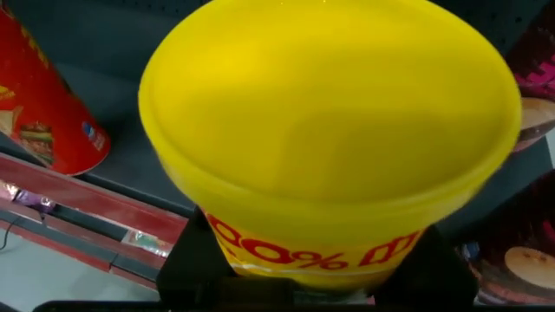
the spot at x=127, y=171–the spot at x=102, y=126 distance (cm) ... 7.7
the spot at x=102, y=126 distance to camera (cm) ... 33.0
viewer distance to the spot at x=98, y=283 (cm) ... 104.6
estimated 3D distance, the spot at x=31, y=70 to the spot at x=133, y=48 (cm) ... 22.5
camera range to the spot at x=127, y=171 (cm) ... 29.5
the spot at x=49, y=72 camera depth (cm) ... 22.7
nearer of the spot at x=31, y=70 and the spot at x=55, y=260 ... spot at x=31, y=70
spatial distance the spot at x=55, y=260 to the spot at x=49, y=72 (cm) ... 118.2
